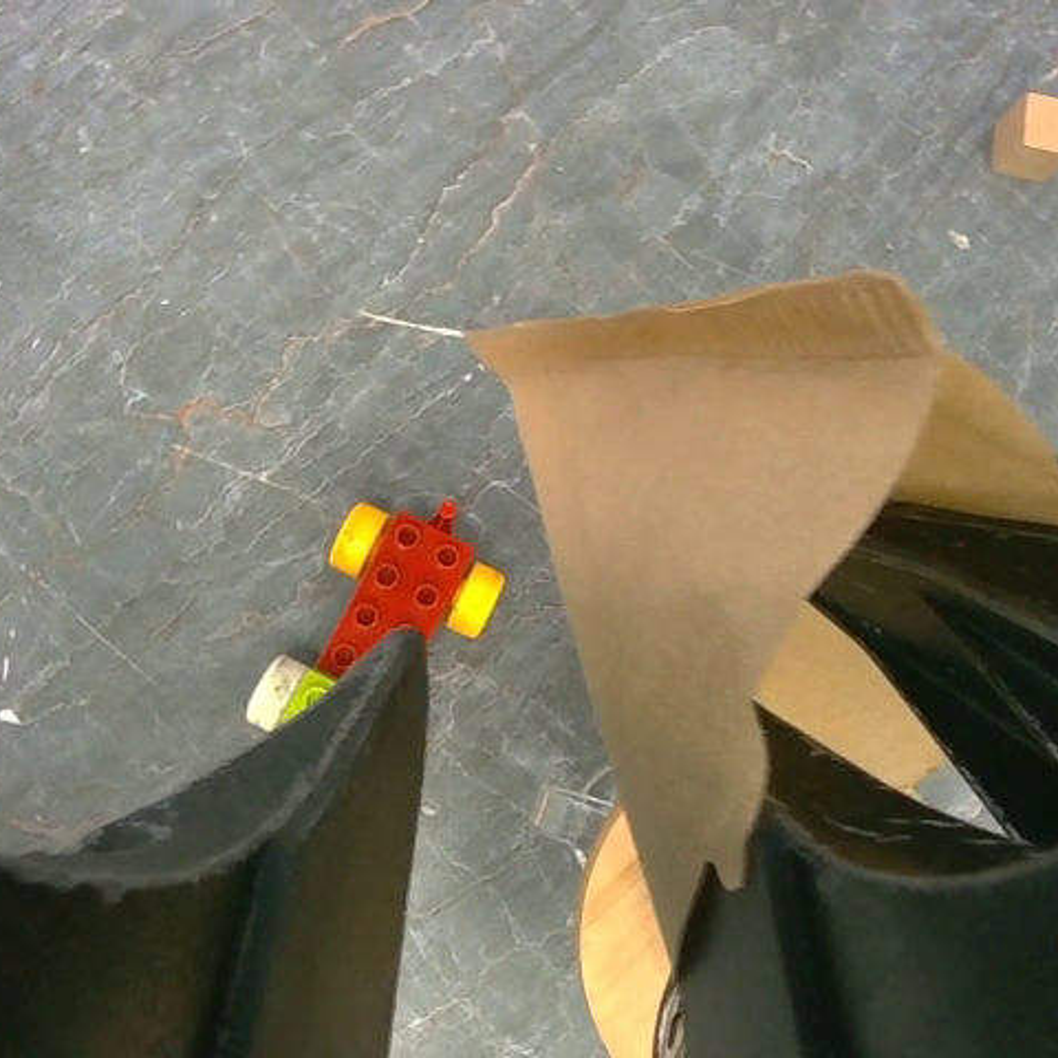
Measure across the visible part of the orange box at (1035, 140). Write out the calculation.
Physical size ≈ 3.5 cm
Edge pixels: (1033, 180), (1038, 94)
Size in the image = sqrt((1038 - 1033)^2 + (180 - 94)^2) = 86 px
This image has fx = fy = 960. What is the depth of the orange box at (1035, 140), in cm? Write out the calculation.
Depth = focal length * physical size / size in the image = 960 * 3.5 / 86 = 39.1 cm
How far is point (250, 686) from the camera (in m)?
0.360
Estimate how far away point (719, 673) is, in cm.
10.3
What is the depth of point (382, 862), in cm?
10.4
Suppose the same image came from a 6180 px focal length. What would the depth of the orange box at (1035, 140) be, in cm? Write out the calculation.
Depth = focal length * physical size / size in the image = 6180 * 3.5 / 86 = 251.5 cm
